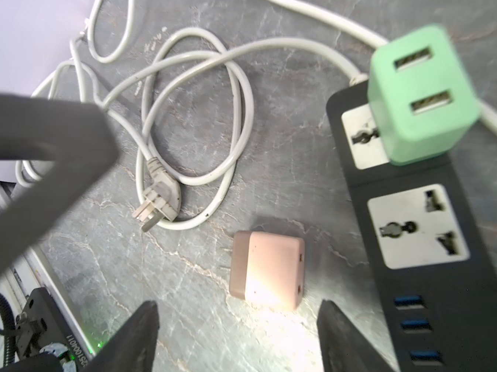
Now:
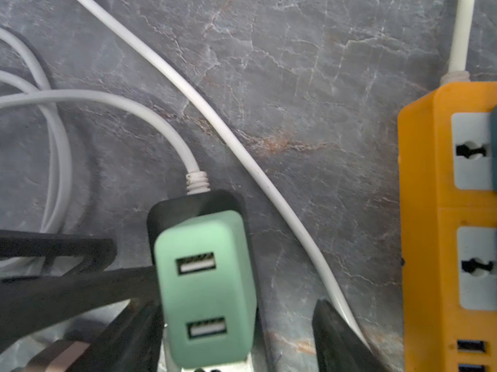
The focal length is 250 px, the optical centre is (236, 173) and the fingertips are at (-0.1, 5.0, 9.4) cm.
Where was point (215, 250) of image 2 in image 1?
[431, 43]
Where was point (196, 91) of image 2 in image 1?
[347, 21]
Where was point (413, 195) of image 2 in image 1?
out of view
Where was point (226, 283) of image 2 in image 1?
[446, 64]
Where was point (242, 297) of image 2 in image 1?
[463, 77]
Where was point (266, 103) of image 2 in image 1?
[420, 11]
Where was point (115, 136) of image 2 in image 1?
[279, 76]
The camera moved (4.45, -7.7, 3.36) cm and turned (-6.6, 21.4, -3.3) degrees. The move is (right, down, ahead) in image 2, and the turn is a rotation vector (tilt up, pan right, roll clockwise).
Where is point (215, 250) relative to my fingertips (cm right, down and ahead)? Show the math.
Match in image 1: (431, 43)
Lens distortion: small
Corrected for the turn = (431, 43) rotated by (6.6, -21.4, 3.3) degrees = (323, 41)
Shift in y = 41 - 250 = -209 px
Pixels from centre = 41 - 173 = -132 px
Depth = (focal length · move down - pixels from centre · move ahead) / shift = (250 · (-7.7) - (-132) · 3.36) / (-209) = (-1925 - (-443.52)) / (-209) = -1481.48 / (-209) = 7.1 cm
Right of the camera = (x - centre x) · depth / focal length = (215 - 236) · 7.1 / 250 = -0.6 cm
Down from the camera = (y - centre y) · depth / focal length = (250 - 173) · 7.1 / 250 = 2.2 cm
Offset = (right, down, depth) - fingertips = (-0.6, 2.2, 7.1) - (-0.1, 5.0, 9.4) = (-0.5, -2.8, -2.3) cm
If I closed now, would that point be between the fingertips? no
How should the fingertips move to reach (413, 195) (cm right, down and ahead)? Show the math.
Match in image 1: out of view, so can't triangulate
Depth ≈ 13.4 cm
Right of the camera = (x - centre x) · depth / focal length = (413 - 236) · 13.4 / 250 = 9.5 cm
Down from the camera = (y - centre y) · depth / focal length = (195 - 173) · 13.4 / 250 = 1.2 cm
Offset = (right, down, depth) - fingertips = (9.5, 1.2, 13.4) - (-0.1, 5.0, 9.4) = (9.6, -3.8, 4.0) cm
If I closed now, would that point be between the fingertips? no
